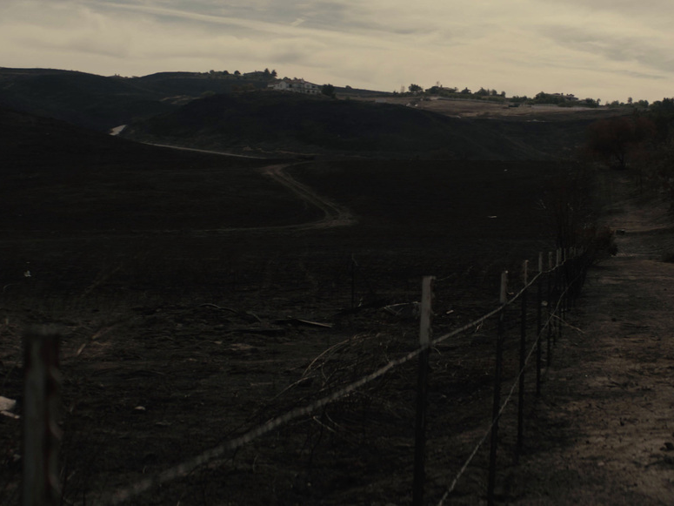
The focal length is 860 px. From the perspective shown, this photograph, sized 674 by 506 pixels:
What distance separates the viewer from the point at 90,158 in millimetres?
65817

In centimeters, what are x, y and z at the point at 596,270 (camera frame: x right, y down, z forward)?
(817, 55, 2676)

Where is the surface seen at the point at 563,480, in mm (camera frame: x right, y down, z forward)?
(1889, 1888, 7076)

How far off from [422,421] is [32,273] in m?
21.0

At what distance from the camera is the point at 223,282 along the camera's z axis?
2380cm

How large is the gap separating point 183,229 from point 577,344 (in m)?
26.5

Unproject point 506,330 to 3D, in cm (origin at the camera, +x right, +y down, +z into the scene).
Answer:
(307, 140, 1544)

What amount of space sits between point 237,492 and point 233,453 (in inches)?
24.7

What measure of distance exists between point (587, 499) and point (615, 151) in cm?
6707

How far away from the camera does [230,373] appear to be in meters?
12.6

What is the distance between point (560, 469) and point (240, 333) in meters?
9.62

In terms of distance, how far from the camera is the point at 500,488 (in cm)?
699

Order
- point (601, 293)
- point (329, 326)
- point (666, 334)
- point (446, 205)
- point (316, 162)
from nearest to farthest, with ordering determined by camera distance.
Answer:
point (666, 334), point (329, 326), point (601, 293), point (446, 205), point (316, 162)

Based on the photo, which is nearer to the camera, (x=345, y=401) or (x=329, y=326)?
(x=345, y=401)

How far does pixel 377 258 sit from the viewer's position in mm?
28176

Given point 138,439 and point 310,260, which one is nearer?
point 138,439

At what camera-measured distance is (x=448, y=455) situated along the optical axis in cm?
797

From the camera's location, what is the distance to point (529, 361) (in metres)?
11.8

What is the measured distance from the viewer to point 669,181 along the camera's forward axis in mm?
41930

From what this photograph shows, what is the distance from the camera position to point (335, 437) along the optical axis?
8362 mm

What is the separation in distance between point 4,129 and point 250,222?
138ft

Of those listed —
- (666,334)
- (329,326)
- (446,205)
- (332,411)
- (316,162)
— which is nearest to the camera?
(332,411)

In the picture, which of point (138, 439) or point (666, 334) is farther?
point (666, 334)
